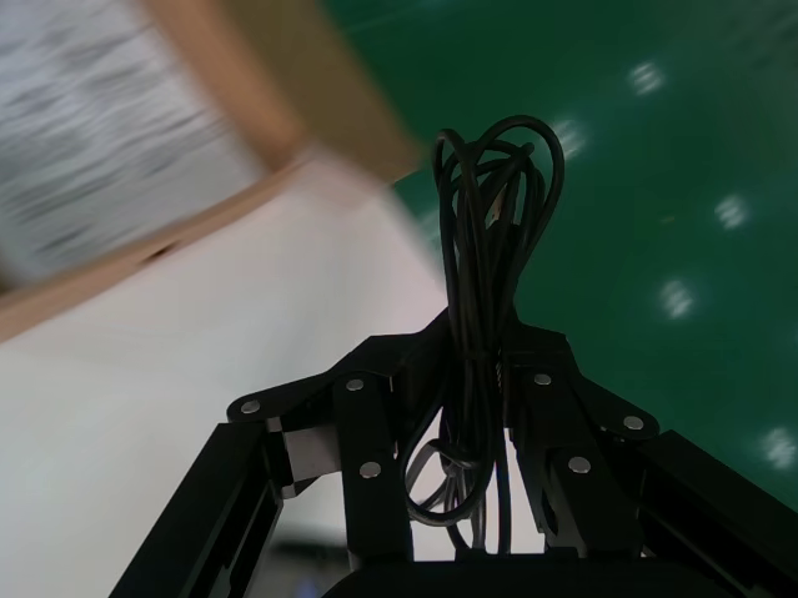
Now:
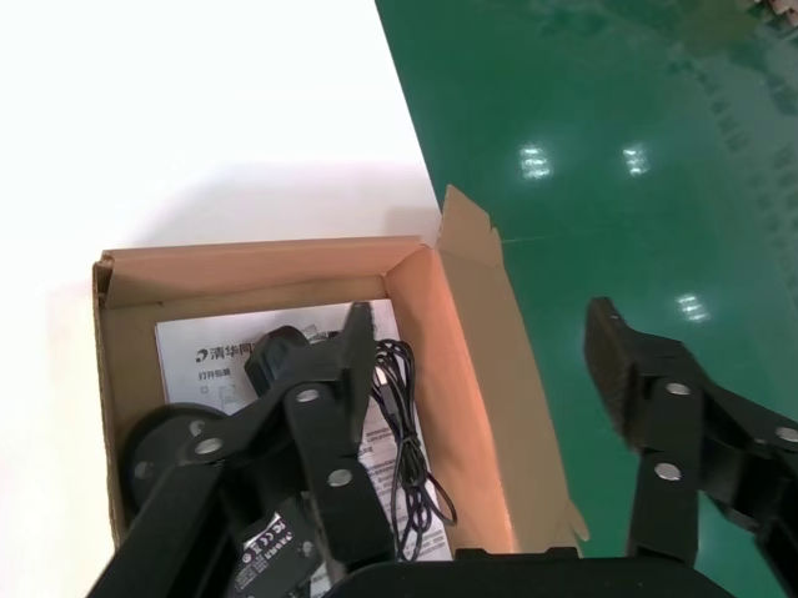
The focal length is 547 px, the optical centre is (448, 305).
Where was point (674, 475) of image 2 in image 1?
on the gripper
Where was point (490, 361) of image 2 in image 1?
out of view
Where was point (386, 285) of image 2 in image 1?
out of view
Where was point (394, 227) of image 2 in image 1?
out of view
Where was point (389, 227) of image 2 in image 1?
out of view
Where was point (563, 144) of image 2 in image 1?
out of view
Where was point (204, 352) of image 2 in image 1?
out of view
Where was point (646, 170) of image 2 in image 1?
out of view
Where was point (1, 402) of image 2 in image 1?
out of view
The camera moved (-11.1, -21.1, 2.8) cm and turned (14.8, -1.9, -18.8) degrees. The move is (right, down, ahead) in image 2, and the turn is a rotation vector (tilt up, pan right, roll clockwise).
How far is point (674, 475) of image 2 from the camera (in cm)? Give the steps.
Match in image 1: it moves with the camera, so can't triangulate
Depth ≈ 8.9 cm
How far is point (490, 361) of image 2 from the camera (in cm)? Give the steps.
Match in image 1: out of view, so can't triangulate
Depth ≈ 37.8 cm
